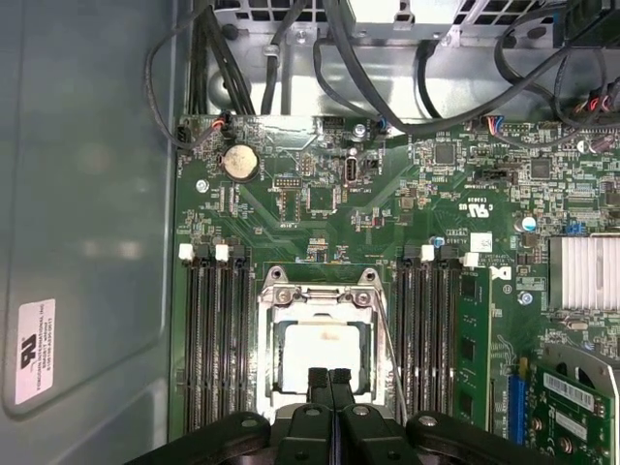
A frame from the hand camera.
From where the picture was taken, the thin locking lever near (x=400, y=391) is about 22.3 cm away.
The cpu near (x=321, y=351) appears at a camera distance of 22.0 cm.
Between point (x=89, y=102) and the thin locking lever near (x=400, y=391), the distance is 21.1 cm.
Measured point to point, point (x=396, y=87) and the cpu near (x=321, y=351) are 17.1 cm apart.
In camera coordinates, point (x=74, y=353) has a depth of 14.0 cm.
